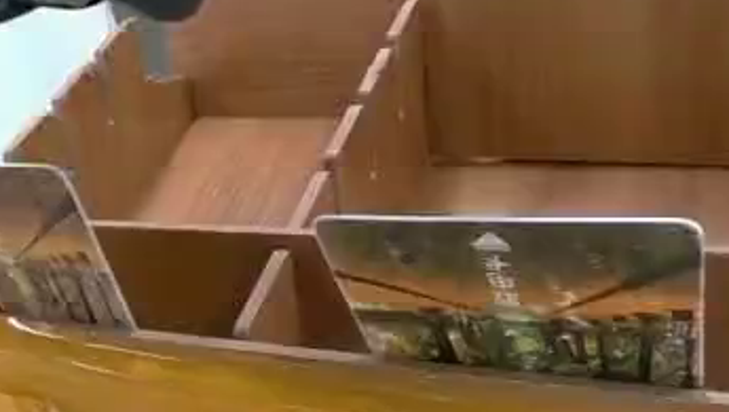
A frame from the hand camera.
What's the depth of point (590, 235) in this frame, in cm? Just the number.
10.9

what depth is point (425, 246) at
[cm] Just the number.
11.9

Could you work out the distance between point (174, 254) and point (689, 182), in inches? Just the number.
4.8

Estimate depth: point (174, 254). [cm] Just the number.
17.9

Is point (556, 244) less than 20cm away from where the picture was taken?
yes

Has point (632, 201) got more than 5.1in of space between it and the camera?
yes

